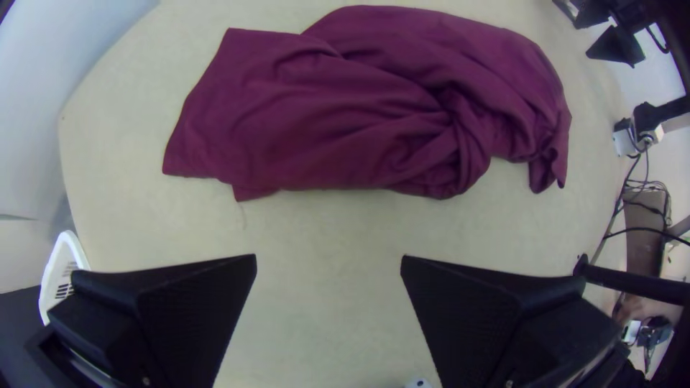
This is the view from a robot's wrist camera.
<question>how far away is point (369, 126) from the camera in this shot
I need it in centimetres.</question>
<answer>21 centimetres</answer>
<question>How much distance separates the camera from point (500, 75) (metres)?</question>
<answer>0.22 metres</answer>
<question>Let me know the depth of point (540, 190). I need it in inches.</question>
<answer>9 inches</answer>
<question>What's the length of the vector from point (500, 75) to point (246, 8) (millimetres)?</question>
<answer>327 millimetres</answer>
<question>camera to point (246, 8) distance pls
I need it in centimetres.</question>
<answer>24 centimetres</answer>
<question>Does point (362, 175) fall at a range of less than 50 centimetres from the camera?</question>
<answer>yes</answer>
